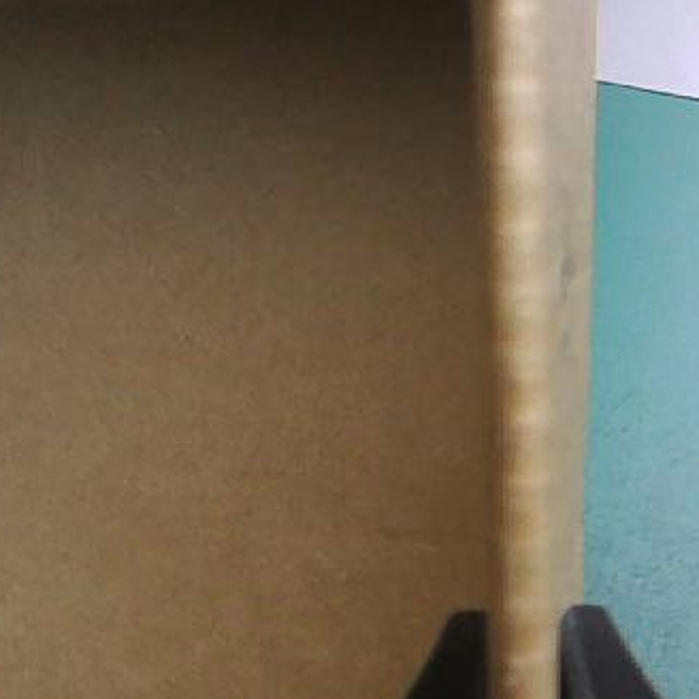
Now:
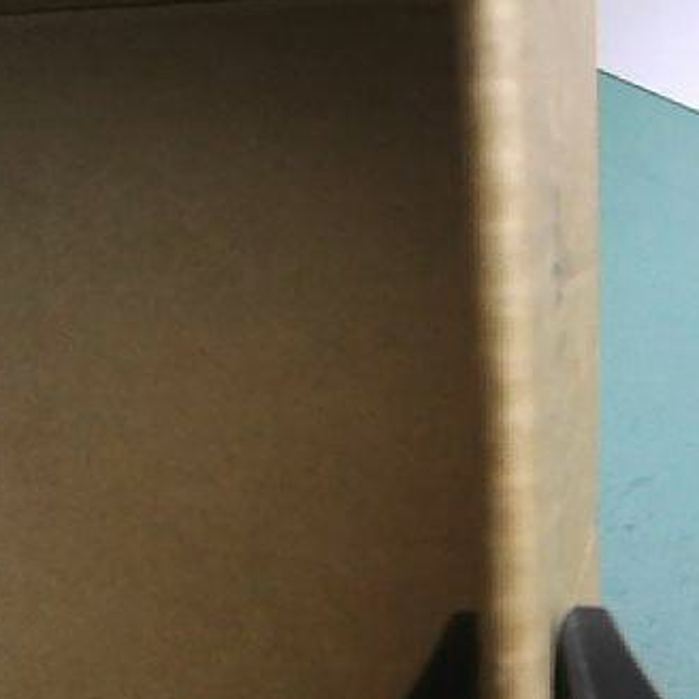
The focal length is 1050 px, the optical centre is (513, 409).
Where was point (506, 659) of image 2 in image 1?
moved
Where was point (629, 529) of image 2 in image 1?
[616, 432]
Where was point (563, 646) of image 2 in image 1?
on the gripper
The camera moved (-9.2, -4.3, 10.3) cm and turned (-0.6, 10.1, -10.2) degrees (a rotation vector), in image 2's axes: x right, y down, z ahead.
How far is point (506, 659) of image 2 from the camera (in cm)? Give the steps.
Match in image 1: it moved, so can't triangulate
Estimated depth ~ 8.9 cm
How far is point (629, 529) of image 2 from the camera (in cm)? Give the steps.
Match in image 1: (616, 432)
Lens distortion: small
With the camera's turn undone = (616, 432) rotated by (0.6, -10.1, 10.2) degrees = (427, 422)
Parallax in x = 427 - 629 = -202 px
Pixels from centre = 427 - 513 = -86 px
Depth = (focal length * move right - pixels from centre * move ahead) / parallax = (1050 * (-9.2) - (-86) * 10.3) / (-202) = (-9660 - (-885.8)) / (-202) = -8774.2 / (-202) = 43.4 cm
